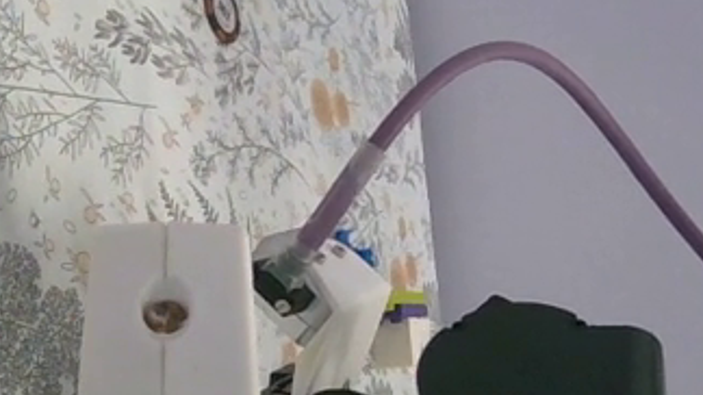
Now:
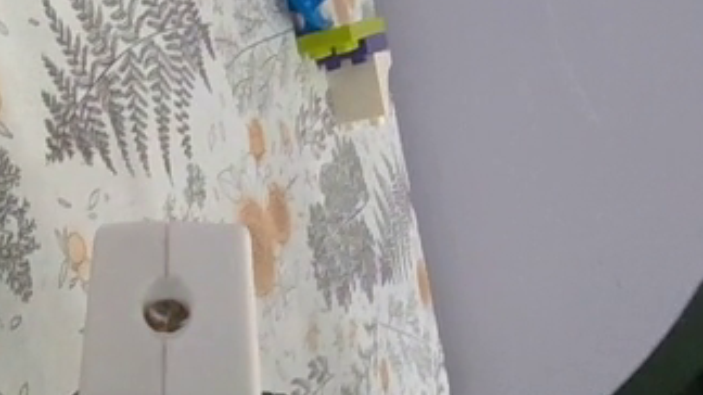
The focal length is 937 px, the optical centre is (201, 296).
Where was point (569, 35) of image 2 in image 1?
hidden
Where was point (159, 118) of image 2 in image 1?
hidden
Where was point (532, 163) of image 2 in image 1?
out of view
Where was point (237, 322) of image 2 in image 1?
moved
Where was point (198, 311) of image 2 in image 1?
moved
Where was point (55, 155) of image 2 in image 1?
hidden
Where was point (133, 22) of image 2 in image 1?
hidden
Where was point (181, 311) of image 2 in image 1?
moved
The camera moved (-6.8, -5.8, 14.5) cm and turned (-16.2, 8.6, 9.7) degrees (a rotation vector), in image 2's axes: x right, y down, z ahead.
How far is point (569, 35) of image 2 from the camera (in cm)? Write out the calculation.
Match in image 1: hidden, so can't triangulate
Depth by eye ≈ 71.0 cm
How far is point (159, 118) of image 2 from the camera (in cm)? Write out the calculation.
Match in image 1: hidden, so can't triangulate
Depth by eye ≈ 35.0 cm
